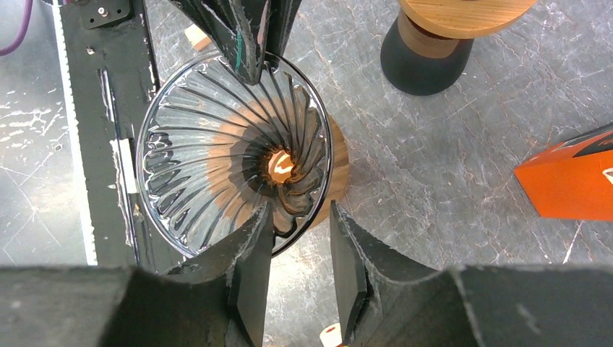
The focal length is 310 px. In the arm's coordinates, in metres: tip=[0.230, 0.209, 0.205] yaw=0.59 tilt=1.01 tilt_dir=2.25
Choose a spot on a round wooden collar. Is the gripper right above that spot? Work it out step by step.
Round wooden collar: pixel (454, 18)
Where the gripper would land: (303, 209)
Gap right in the picture ≈ 0.093 m
Gap up in the picture ≈ 0.123 m
Picture right, in the arm's axes = (cos(yaw), sin(yaw)) = (cos(0.59), sin(0.59)) = (0.831, 0.556)
Picture up, in the arm's axes = (-sin(yaw), cos(yaw)) = (-0.556, 0.831)
Move = gap right × picture right + gap up × picture up = 0.093 × (0.831, 0.556) + 0.123 × (-0.556, 0.831) = (0.009, 0.154) m
New position = tip + move = (0.230, 0.209) + (0.009, 0.154) = (0.239, 0.363) m
Length of the move = √(0.009² + 0.154²) = 0.154 m
Lined up (within 0.02 m)? 0.154 ≥ 0.02, so no
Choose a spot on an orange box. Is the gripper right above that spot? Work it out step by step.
Orange box: pixel (564, 177)
Where the gripper would land: (303, 209)
Gap right in the picture ≈ 0.193 m
Gap up in the picture ≈ 0.025 m
Picture right, in the arm's axes = (cos(yaw), sin(yaw)) = (cos(0.59), sin(0.59)) = (0.831, 0.556)
Picture up, in the arm's axes = (-sin(yaw), cos(yaw)) = (-0.556, 0.831)
Move = gap right × picture right + gap up × picture up = 0.193 × (0.831, 0.556) + 0.025 × (-0.556, 0.831) = (0.146, 0.128) m
New position = tip + move = (0.230, 0.209) + (0.146, 0.128) = (0.376, 0.337) m
Length of the move = √(0.146² + 0.128²) = 0.194 m
Lined up (within 0.02 m)? 0.194 ≥ 0.02, so no
